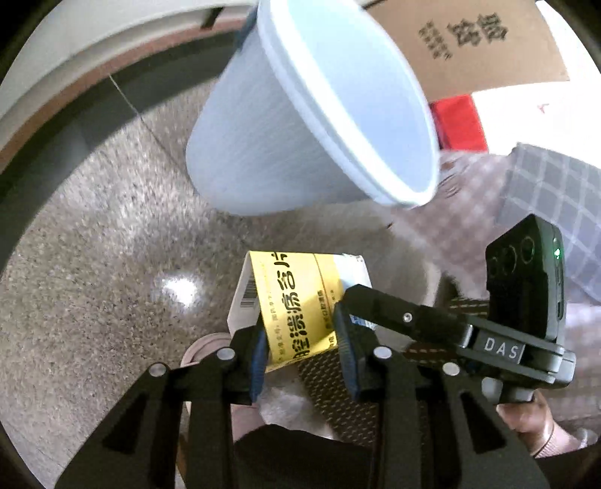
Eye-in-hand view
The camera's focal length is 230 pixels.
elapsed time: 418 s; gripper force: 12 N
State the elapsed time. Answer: The elapsed time is 418 s.
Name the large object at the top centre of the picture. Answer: It is a pale bluish-white plastic bin.
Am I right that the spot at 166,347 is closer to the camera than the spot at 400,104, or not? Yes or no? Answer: no
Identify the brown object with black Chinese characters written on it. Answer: It appears to be a piece of cardboard, likely part of a box.
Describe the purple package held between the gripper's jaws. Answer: The package between the jaws is yellow and white rather than purple, with dark Chinese characters printed on it.
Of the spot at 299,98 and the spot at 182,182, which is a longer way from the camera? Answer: the spot at 182,182
